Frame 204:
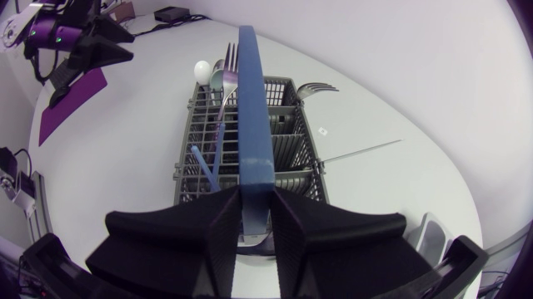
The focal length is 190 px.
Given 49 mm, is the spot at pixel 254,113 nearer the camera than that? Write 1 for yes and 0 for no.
0
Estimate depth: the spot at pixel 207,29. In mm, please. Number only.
688
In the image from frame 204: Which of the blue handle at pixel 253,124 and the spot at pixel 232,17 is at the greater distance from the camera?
spot at pixel 232,17
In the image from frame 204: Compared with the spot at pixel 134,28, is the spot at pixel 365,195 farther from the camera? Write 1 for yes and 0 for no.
0
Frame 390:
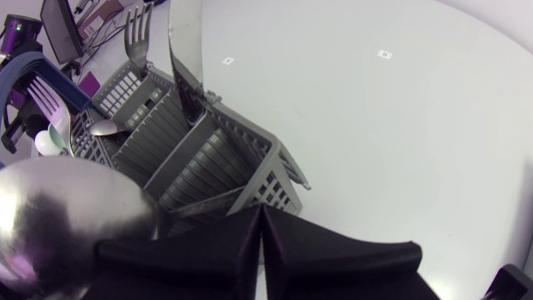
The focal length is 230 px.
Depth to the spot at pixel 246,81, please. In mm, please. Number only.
301
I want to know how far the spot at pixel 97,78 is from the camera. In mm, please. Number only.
528
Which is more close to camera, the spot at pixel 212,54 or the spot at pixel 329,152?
spot at pixel 329,152
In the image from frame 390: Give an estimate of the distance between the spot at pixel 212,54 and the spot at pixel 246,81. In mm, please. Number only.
115
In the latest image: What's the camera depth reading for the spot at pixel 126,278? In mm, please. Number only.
37
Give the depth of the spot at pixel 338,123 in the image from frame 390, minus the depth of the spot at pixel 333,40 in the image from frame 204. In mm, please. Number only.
-265
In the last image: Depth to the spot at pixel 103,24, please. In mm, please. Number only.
1032
